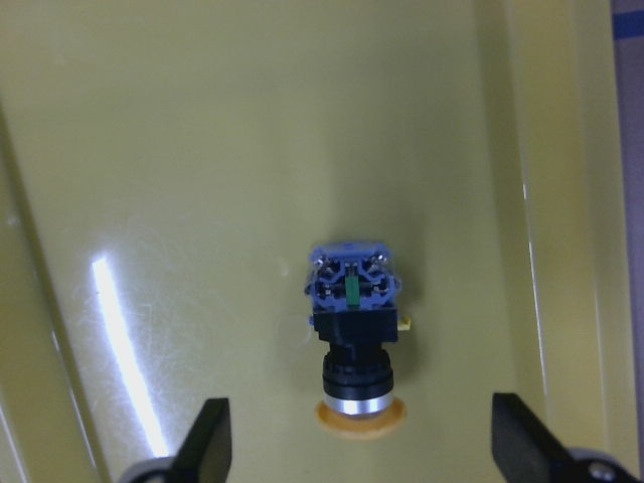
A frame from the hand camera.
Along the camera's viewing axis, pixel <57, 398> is 0.210 m out.
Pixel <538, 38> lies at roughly 0.183 m from the camera.
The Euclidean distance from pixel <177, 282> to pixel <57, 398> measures 0.077 m.
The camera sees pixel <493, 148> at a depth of 0.193 m.
